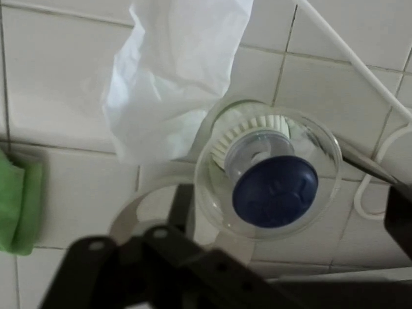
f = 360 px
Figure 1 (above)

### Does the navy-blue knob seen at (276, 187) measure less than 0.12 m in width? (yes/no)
Yes.

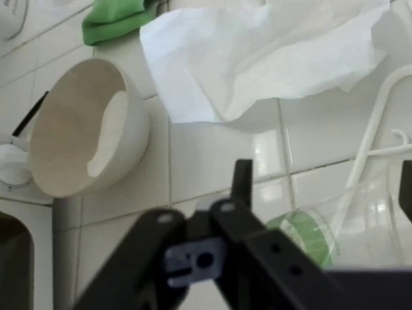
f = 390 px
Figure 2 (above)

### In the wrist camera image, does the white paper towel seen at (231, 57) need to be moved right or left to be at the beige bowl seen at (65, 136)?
Left.

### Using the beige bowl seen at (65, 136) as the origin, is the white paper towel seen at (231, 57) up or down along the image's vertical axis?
Up.

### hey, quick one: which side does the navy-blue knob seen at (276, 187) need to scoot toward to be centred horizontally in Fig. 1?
Left.

